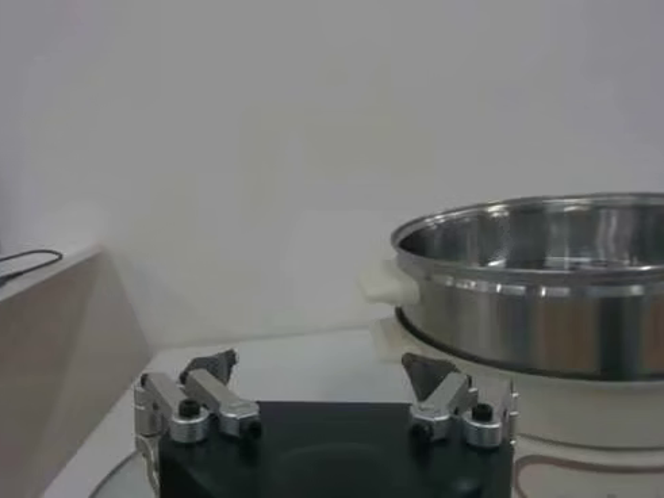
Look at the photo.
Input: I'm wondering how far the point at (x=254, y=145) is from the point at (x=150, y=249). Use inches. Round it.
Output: 10
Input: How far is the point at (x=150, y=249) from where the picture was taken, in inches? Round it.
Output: 29
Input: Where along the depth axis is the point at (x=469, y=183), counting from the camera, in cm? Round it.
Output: 71
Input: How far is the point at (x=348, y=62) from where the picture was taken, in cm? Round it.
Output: 68
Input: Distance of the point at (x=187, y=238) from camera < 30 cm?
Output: No
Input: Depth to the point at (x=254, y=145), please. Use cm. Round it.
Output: 71
